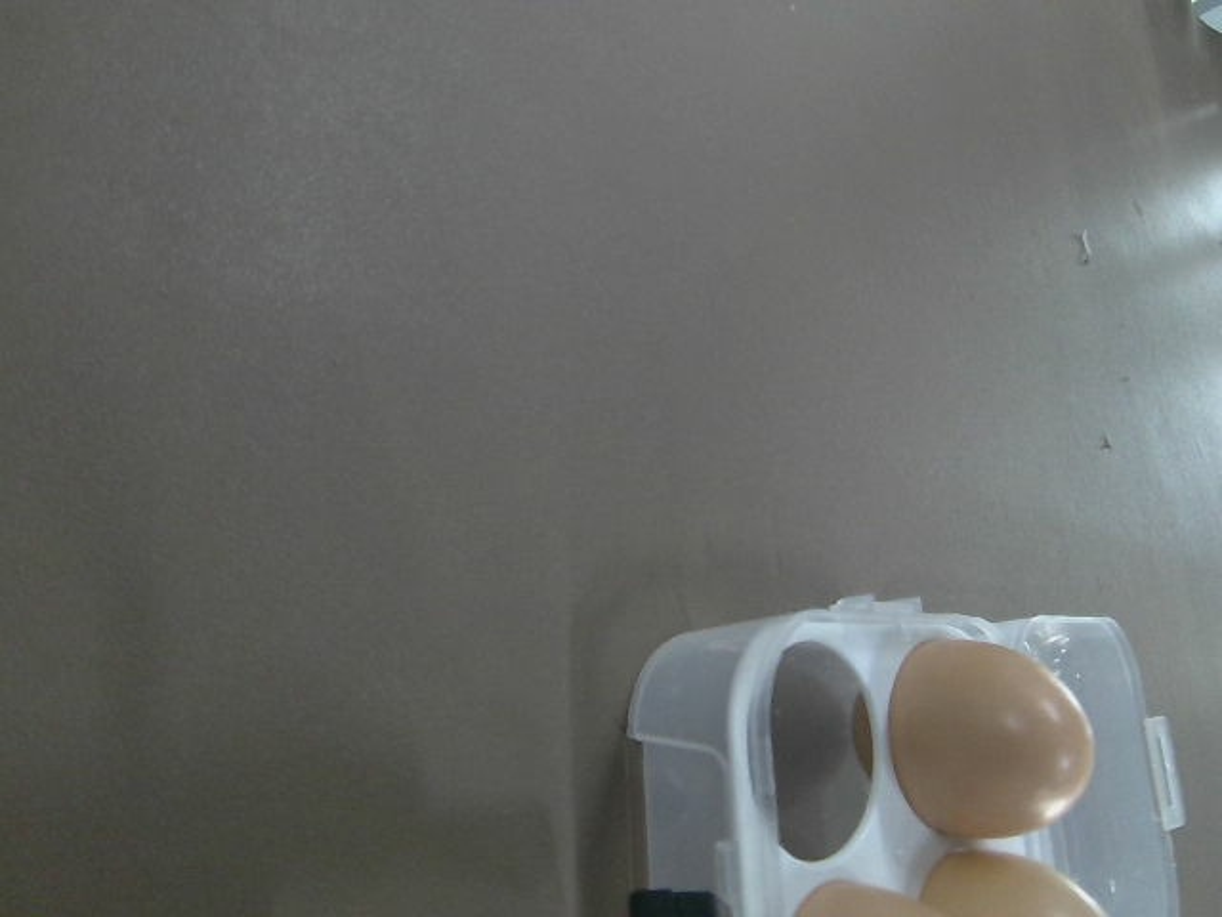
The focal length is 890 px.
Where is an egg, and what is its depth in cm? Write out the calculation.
Position in the image: (990, 736)
Endpoints: (990, 644), (990, 837)
Apparent size = 837 - 644 = 193 px
Real size ≈ 3.9 cm
Depth = focal length · real size / apparent size = 890 · 3.9 / 193 = 18.0 cm
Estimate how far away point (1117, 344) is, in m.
0.436
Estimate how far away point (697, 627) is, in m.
0.206
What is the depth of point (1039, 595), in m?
0.324
